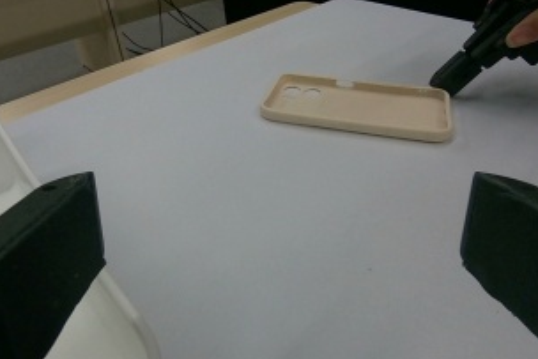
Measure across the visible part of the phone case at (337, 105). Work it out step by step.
Real size ≈ 17.2 cm
Edge pixels: (267, 99), (450, 116)
Size in pixels = sqrt((450 - 267)^2 + (116 - 99)^2) = 184 px
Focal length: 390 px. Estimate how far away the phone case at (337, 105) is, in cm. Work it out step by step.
Distance = focal length * real size / size in pixels = 390 * 17.2 / 184 = 36.5 cm
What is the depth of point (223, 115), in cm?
37.7
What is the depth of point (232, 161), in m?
0.317
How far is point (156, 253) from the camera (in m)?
0.243
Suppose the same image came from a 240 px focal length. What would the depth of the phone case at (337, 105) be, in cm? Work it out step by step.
Distance = focal length * real size / size in pixels = 240 * 17.2 / 184 = 22.4 cm
